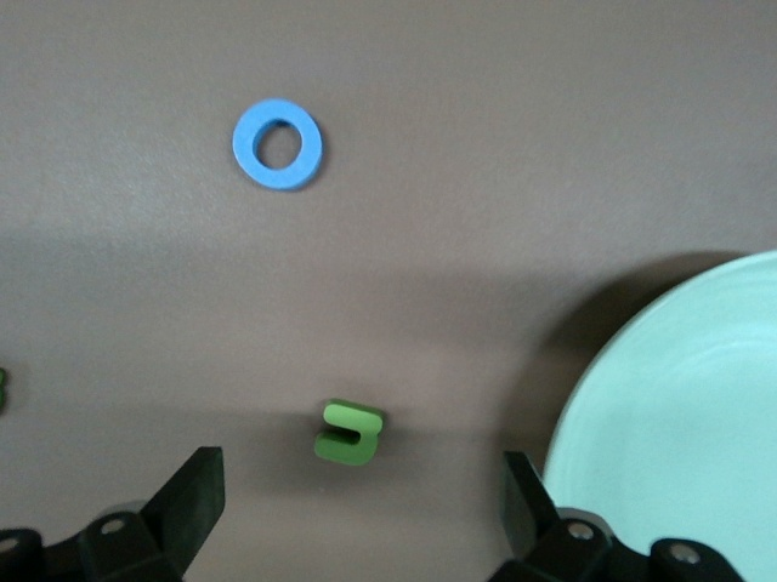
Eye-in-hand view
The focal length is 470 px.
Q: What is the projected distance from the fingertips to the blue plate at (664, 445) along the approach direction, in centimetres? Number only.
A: 3.3
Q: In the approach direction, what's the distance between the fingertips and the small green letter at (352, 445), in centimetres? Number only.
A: 2.5
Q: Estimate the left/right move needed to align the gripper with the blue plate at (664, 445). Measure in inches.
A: 4.9 to the right
